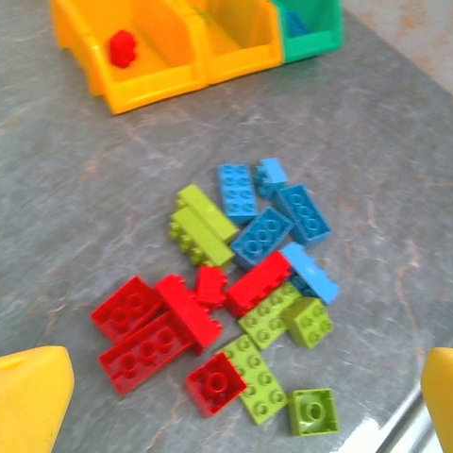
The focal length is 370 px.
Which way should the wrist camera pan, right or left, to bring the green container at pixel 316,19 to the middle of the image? right
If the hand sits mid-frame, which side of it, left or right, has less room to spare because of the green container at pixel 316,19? right
